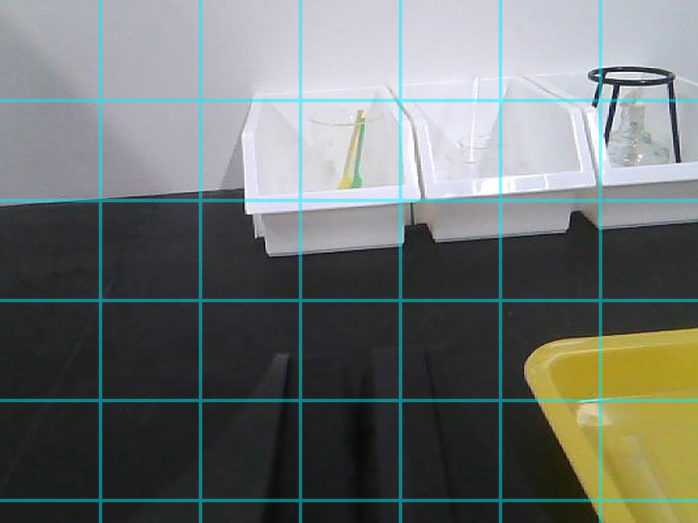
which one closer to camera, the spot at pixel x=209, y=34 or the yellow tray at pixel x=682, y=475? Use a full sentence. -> Comparing the spot at pixel x=209, y=34 and the yellow tray at pixel x=682, y=475, the smaller distance from the camera belongs to the yellow tray at pixel x=682, y=475.
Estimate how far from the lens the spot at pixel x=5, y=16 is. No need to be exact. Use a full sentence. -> The range from the camera to the spot at pixel x=5, y=16 is 68 cm.
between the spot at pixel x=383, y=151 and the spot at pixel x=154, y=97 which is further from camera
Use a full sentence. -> Checking the spot at pixel x=383, y=151 against the spot at pixel x=154, y=97, the farther from the camera turns out to be the spot at pixel x=154, y=97.
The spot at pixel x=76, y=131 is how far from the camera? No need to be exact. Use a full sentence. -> In camera coordinates, the spot at pixel x=76, y=131 has a depth of 74 cm.
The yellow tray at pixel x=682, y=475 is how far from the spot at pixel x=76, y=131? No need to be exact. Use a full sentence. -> The real-world distance between the spot at pixel x=76, y=131 and the yellow tray at pixel x=682, y=475 is approximately 68 cm.
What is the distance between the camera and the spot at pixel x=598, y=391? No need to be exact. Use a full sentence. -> The camera sees the spot at pixel x=598, y=391 at a depth of 39 cm.
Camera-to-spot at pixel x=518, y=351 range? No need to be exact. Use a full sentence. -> The image puts the spot at pixel x=518, y=351 at a depth of 45 cm.
